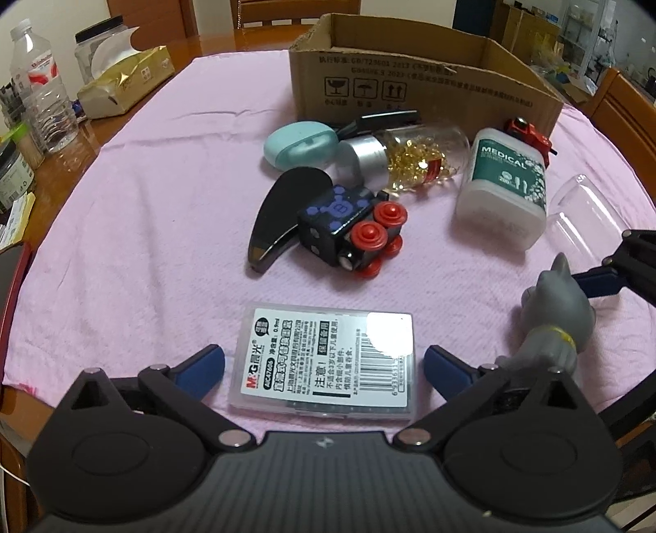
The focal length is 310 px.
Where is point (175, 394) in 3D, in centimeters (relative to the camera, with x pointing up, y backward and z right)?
(-3.5, -7.8, -4.4)

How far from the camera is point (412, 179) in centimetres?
19.6

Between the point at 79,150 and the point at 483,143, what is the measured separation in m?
0.448

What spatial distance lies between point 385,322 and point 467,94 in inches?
8.12

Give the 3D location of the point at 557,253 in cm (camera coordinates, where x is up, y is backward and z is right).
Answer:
(1.8, -18.8, 18.3)

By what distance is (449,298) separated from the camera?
0.556ft

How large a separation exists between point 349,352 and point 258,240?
0.084 metres

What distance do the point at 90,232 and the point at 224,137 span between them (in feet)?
0.485

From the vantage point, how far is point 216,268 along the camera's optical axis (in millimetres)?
179

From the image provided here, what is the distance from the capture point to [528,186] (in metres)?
0.165

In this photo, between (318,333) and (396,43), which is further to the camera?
(396,43)

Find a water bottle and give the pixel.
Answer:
[41, 94]

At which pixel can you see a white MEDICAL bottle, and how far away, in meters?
(504,187), 0.163 meters

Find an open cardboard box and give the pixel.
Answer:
[422, 78]

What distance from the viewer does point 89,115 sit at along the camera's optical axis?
31.1 centimetres

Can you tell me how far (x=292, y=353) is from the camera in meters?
0.141

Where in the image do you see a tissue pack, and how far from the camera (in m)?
(122, 82), 0.280 m

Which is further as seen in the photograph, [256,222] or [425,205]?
[425,205]

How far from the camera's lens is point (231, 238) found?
0.630 feet

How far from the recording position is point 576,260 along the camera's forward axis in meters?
0.184

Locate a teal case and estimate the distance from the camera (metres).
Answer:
(299,143), 0.212 metres

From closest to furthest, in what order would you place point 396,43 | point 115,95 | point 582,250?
1. point 582,250
2. point 115,95
3. point 396,43
